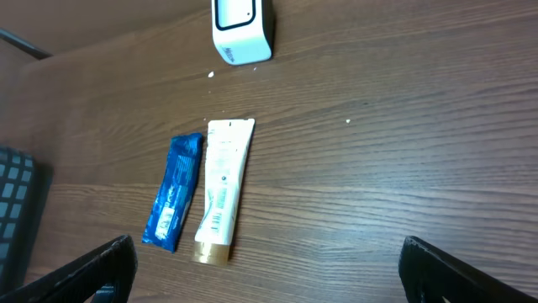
forward reach from the gripper tips to the white tube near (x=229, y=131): 33 cm
the blue packet L/R of the fingertips: Left
the white tube left-right offset from the jaws: 6 cm to the left
the blue packet forward offset from the gripper tips along the gripper's pointing direction: 27 cm
